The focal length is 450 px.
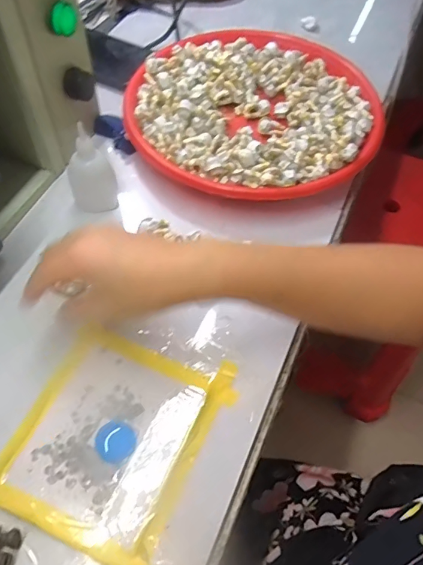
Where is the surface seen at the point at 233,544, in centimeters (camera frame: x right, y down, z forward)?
(2.3, 26.4, 45.3)

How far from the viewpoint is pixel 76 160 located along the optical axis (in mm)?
426

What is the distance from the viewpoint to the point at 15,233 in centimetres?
45.5

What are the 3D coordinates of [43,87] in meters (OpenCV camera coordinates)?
(-0.161, -0.187, 0.432)

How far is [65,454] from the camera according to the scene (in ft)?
1.118

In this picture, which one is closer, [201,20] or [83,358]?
[83,358]

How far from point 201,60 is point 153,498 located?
49.4 cm

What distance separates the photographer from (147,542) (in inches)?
12.33

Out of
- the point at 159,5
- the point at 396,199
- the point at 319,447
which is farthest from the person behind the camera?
the point at 319,447

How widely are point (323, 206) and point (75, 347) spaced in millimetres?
283

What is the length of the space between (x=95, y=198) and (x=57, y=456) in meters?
0.243

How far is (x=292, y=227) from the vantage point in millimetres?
467

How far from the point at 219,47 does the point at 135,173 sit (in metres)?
0.212

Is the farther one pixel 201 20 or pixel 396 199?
pixel 396 199

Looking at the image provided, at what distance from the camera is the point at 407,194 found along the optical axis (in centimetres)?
81.7

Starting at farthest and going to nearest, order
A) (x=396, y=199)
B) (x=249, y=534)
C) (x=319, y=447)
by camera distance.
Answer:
(x=319, y=447), (x=396, y=199), (x=249, y=534)

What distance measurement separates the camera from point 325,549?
449mm

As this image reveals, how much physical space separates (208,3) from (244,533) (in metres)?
0.741

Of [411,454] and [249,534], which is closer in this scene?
[249,534]

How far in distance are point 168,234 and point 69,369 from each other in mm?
160

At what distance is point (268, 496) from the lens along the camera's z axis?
475 millimetres

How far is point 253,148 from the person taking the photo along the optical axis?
468mm

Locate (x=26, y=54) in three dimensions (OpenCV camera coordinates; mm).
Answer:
(-162, -200, 395)
